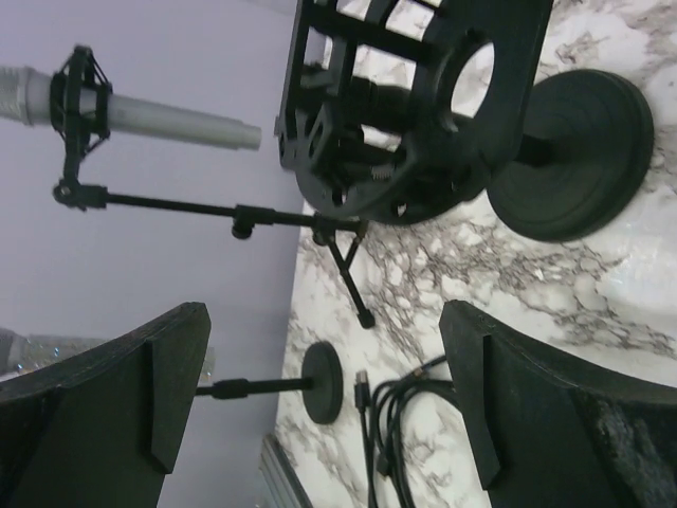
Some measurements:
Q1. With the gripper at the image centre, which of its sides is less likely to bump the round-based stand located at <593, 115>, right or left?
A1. Left

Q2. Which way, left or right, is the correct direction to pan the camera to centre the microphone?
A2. Left

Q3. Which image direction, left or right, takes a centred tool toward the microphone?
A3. Left

